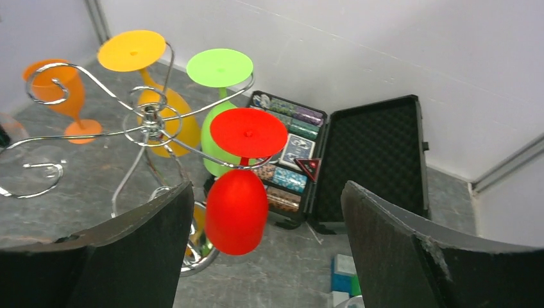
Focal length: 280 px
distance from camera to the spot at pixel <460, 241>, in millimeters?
69 mm
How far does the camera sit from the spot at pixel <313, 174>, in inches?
23.3 in
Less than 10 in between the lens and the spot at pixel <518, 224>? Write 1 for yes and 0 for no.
0
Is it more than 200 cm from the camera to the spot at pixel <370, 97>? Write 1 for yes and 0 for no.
0
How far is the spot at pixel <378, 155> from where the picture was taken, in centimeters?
58.3 cm
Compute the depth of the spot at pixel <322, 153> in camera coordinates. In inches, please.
25.2 in
